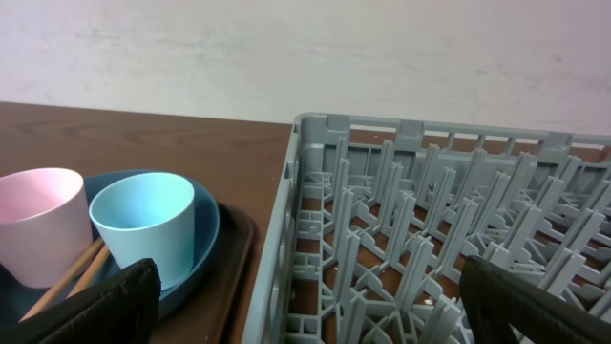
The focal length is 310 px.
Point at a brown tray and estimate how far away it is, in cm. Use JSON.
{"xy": [194, 324], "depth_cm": 24.6}
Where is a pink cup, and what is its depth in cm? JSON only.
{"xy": [45, 225], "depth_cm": 22.7}
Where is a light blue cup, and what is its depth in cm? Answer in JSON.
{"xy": [140, 209], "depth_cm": 27.8}
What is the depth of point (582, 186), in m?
0.417
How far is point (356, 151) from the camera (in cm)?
41.5
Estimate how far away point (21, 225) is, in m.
0.216
